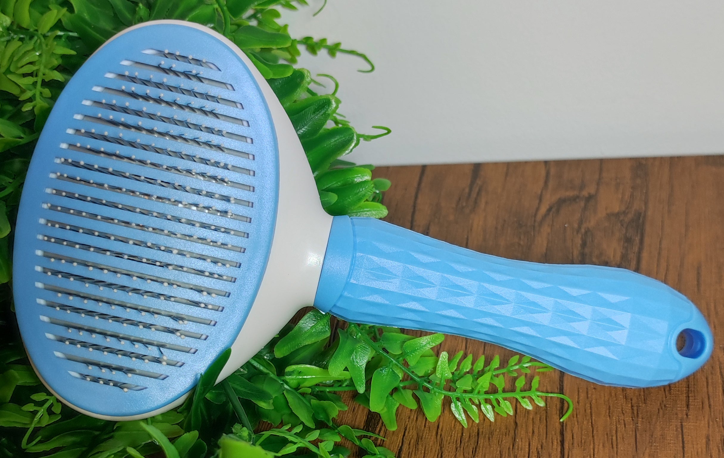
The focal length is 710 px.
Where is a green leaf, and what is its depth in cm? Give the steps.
Position in the image: (204, 388)
Edge pixels: (200, 428), (206, 369)
Apparent size = √((206 - 200)² + (428 - 369)²) = 59 px
Physical size ≈ 1.6 cm
Distance = focal length · physical size / apparent size = 710 · 1.6 / 59 = 19.3 cm
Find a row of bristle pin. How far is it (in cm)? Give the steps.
Position in the image: (140, 213)
Edge pixels: (49, 191), (248, 234)
Apparent size = √((248 - 49)² + (234 - 191)²) = 204 px
Physical size ≈ 5.6 cm
Distance = focal length · physical size / apparent size = 710 · 5.6 / 204 = 19.5 cm
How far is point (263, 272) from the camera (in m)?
0.200
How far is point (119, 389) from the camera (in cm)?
19.7
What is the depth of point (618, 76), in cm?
25.3
